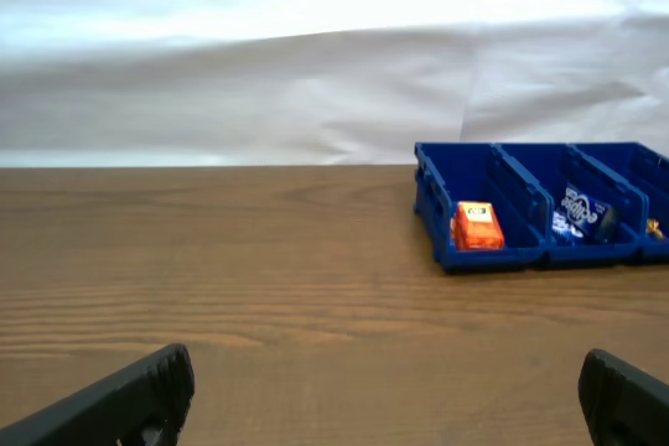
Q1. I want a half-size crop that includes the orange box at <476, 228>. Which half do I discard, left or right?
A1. left

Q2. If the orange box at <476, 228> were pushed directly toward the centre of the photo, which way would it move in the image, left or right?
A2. left

